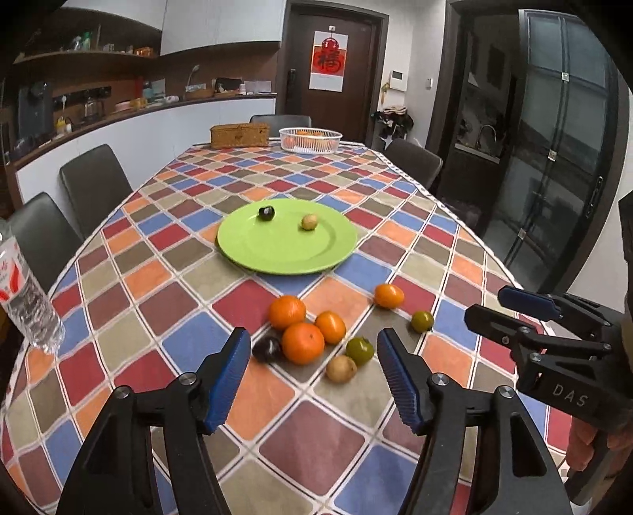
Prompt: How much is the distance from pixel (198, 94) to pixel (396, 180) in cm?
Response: approx. 190.4 cm

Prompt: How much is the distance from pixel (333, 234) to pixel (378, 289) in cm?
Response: approx. 14.4 cm

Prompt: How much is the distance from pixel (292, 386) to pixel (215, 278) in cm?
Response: approx. 17.8 cm

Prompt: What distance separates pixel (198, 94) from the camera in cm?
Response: approx. 150.0 cm

